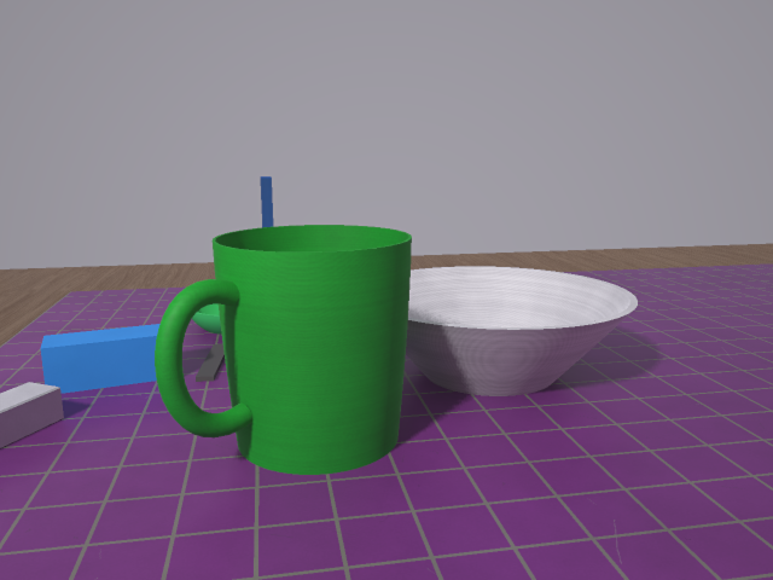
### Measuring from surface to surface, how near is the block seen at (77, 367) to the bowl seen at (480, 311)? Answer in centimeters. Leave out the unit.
10.5

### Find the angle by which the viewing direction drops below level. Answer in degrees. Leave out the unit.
13

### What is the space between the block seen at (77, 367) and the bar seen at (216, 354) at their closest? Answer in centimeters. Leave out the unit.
0.9

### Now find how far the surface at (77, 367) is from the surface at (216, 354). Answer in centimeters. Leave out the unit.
8.5

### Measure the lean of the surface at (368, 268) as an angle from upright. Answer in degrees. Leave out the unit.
1

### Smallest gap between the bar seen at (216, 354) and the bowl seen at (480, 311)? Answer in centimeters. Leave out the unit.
9.5

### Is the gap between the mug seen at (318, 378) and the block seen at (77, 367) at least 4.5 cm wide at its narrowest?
Yes

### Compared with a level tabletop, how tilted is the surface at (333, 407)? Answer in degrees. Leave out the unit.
86

